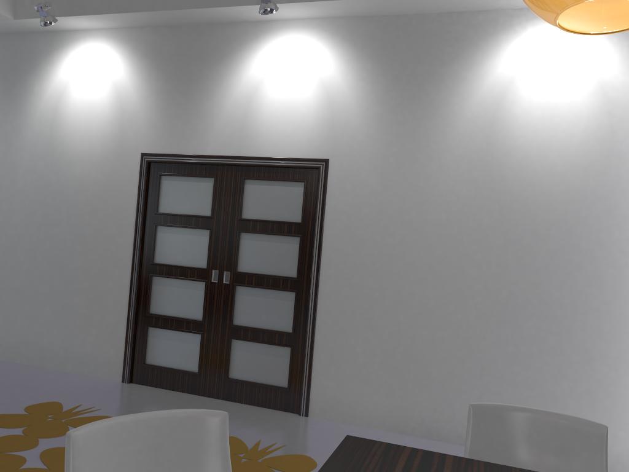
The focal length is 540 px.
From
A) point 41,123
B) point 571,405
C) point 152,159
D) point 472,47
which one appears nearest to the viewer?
point 571,405

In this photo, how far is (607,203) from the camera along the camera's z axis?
3735mm

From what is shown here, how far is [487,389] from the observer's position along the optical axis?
3.93m

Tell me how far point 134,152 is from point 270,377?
2336mm

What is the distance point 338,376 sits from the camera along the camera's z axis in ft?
14.0

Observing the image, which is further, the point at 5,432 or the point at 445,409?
the point at 445,409

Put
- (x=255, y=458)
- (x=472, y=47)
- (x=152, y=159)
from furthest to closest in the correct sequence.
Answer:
(x=152, y=159) → (x=472, y=47) → (x=255, y=458)

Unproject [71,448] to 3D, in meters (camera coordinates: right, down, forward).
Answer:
(-0.68, 0.60, 1.53)

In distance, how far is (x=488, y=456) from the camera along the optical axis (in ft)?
6.98

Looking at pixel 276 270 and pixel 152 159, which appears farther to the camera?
pixel 152 159

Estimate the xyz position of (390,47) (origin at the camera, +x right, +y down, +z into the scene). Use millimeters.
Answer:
(594, -1467, 4230)

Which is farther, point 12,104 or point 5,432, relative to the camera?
point 12,104

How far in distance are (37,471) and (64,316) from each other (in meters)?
2.29

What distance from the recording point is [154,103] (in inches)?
192

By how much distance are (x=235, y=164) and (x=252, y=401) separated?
6.50 feet

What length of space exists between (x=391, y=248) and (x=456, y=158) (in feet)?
2.71

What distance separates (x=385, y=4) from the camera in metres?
4.07

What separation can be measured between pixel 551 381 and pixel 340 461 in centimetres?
278

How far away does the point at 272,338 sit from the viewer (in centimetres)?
447

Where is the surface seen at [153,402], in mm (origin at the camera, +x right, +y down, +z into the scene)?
(-1294, 1338, 4370)

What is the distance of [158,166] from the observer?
15.9 feet

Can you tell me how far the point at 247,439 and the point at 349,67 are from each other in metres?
2.89

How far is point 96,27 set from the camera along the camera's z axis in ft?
16.5
